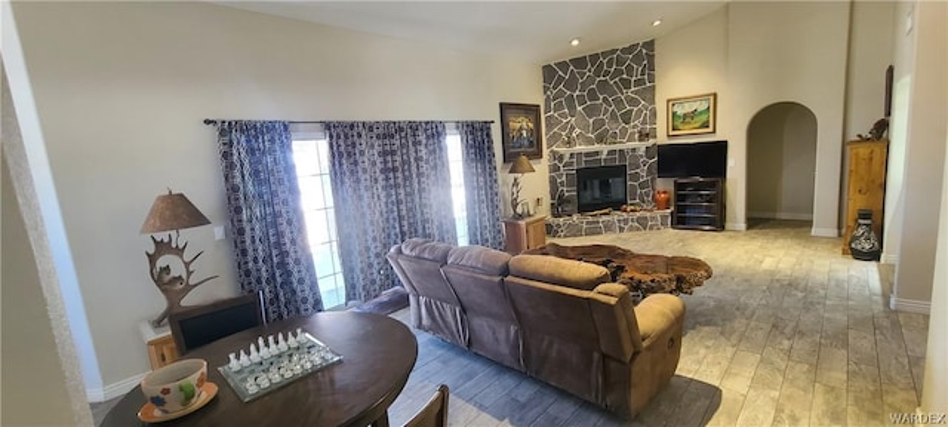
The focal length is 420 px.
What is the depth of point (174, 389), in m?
1.507
